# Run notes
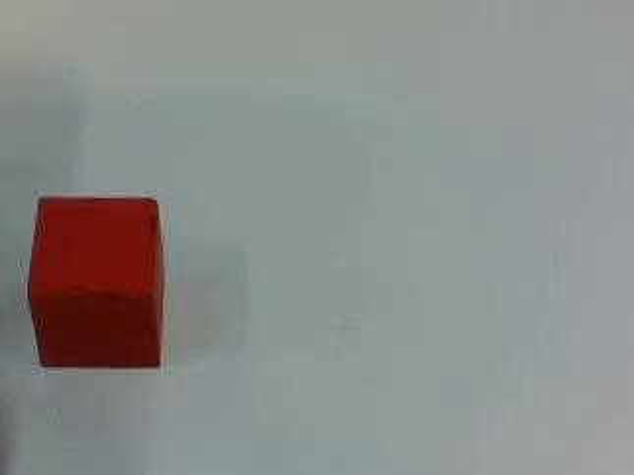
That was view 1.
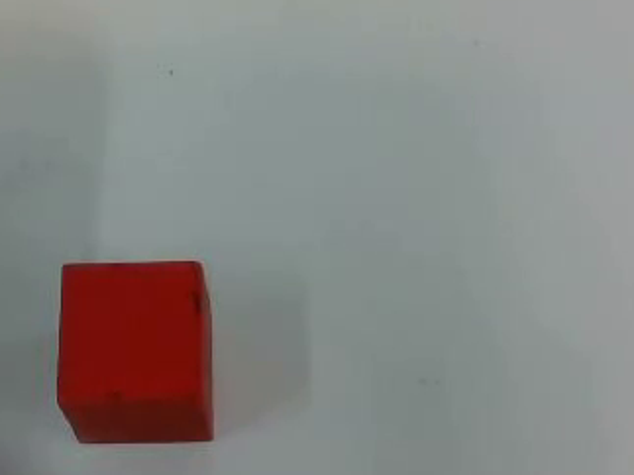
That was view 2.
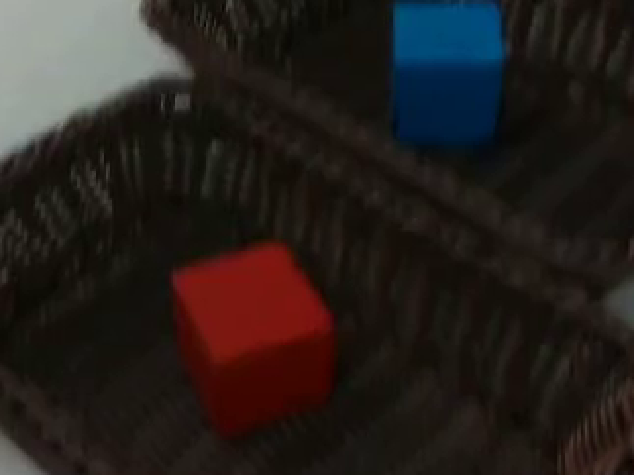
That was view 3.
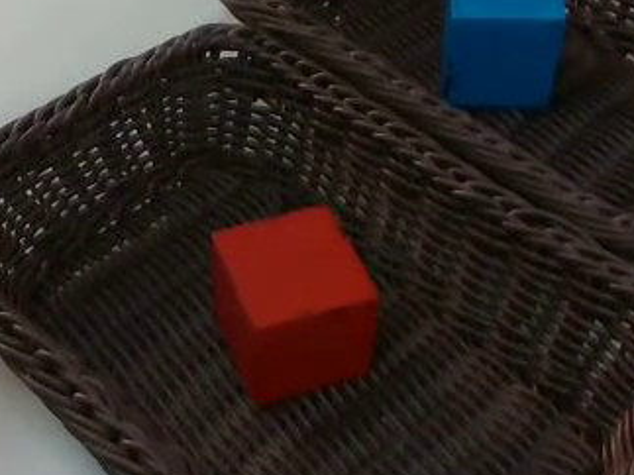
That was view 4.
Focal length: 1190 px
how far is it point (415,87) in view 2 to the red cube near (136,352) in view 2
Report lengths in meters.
0.177 m
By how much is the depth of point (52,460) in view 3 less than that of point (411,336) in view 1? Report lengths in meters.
0.088 m
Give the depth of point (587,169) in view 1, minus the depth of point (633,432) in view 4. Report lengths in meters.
0.136 m
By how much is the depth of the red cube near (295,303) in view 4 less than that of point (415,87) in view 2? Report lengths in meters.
0.066 m
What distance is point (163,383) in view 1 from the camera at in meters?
0.470 m
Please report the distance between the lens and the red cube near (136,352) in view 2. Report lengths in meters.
0.385 m
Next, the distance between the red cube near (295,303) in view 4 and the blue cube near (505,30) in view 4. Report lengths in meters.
0.187 m
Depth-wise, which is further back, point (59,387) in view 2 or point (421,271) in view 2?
point (421,271) in view 2
